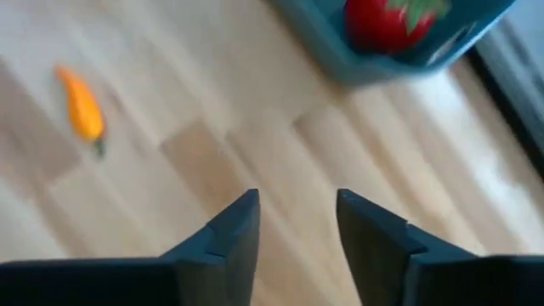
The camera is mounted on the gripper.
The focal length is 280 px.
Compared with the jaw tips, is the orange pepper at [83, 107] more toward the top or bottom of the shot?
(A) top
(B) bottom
A
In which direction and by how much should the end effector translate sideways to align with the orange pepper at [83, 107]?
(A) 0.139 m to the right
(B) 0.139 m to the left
B
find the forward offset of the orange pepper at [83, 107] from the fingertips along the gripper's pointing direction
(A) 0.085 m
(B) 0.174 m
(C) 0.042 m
A
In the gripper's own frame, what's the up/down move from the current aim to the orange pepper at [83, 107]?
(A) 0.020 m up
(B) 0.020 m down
A
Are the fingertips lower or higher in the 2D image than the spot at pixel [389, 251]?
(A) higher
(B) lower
A
